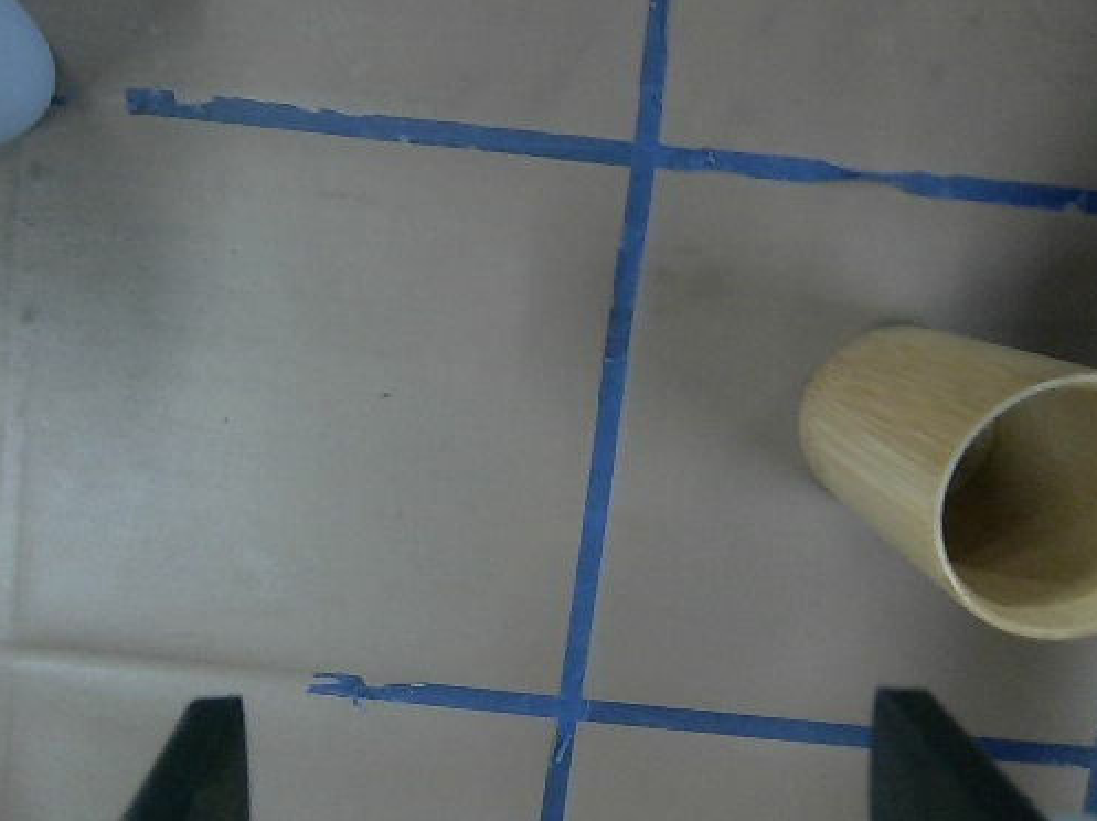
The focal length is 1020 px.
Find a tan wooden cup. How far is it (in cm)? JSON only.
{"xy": [992, 480], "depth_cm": 40.5}
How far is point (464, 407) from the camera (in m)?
0.43
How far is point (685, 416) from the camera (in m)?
0.43
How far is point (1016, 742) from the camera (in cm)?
44.6
